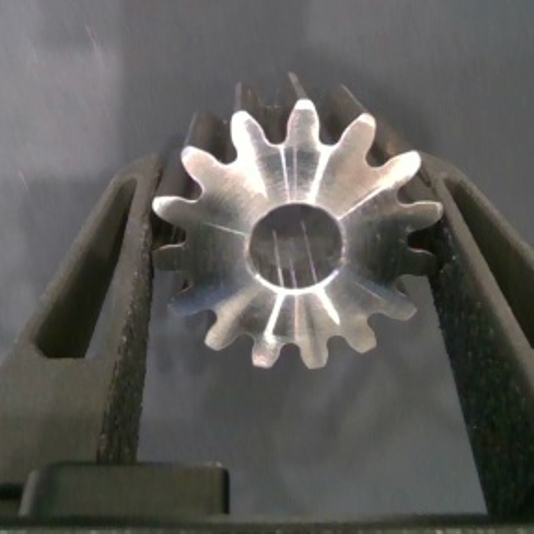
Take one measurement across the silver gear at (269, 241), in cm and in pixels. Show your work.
True span: about 4.7 cm
Endpoints: (161, 262), (441, 208)
Span in pixels = sqrt((441 - 161)^2 + (262 - 208)^2) = 285 px
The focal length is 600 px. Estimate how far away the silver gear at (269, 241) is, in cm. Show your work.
Distance from the camera = focal length * true span / span in pixels = 600 * 4.7 / 285 = 9.9 cm
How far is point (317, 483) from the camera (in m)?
0.196
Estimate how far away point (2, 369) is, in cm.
7.4
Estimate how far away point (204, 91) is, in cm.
14.7
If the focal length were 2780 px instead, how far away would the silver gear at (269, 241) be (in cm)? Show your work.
Distance from the camera = focal length * true span / span in pixels = 2780 * 4.7 / 285 = 45.8 cm
